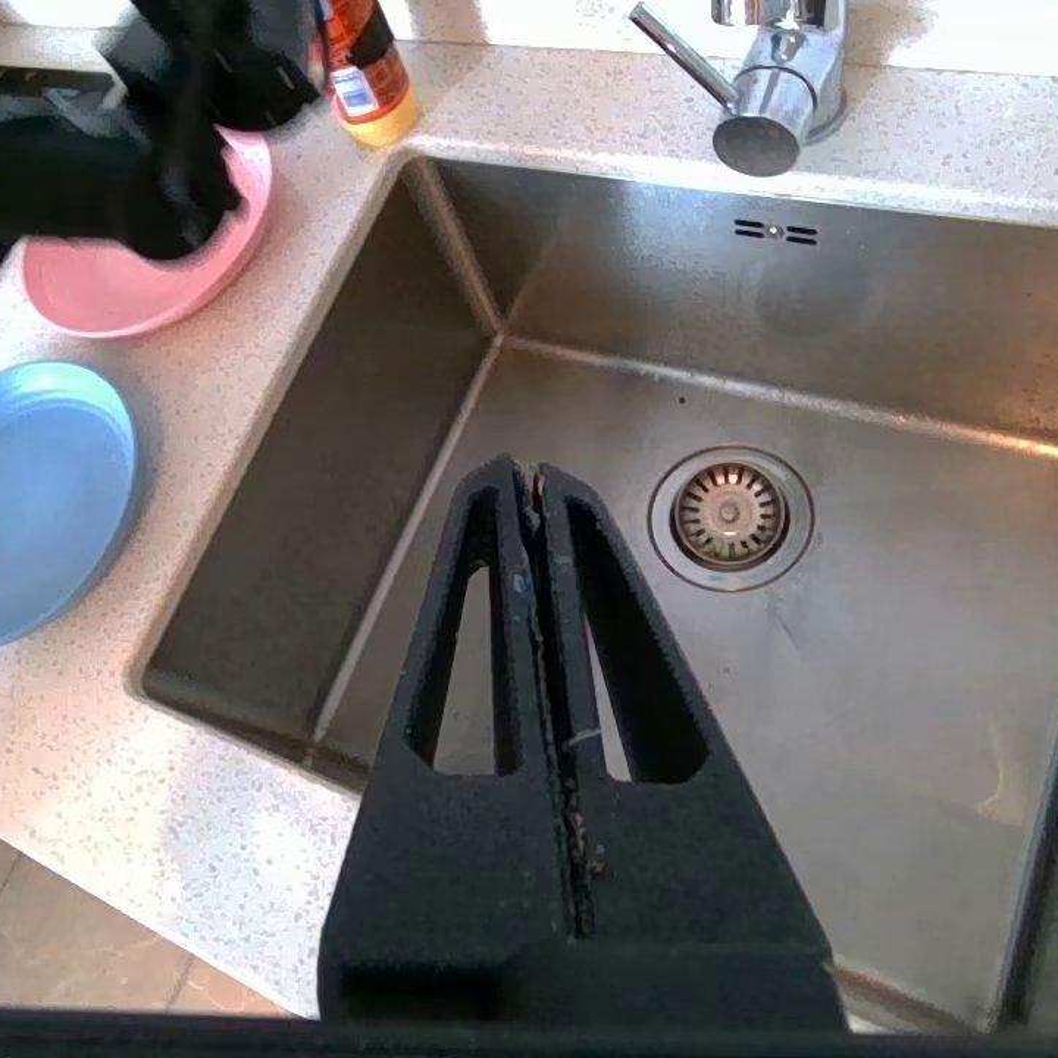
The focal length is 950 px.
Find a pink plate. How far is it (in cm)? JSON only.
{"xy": [103, 291], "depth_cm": 66.8}
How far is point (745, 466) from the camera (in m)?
0.684
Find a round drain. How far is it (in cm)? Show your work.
Location: (731, 512)
Edge pixels: (651, 519), (811, 519)
Size in the image = 811 − 651 = 160 px
Physical size ≈ 11.0 cm
Depth = focal length × physical size / size in the image = 950 × 11.0 / 160 = 65.3 cm
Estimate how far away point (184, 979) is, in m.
1.362
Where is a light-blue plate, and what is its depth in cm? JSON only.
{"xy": [5, 509], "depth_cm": 61.7}
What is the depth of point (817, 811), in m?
0.584
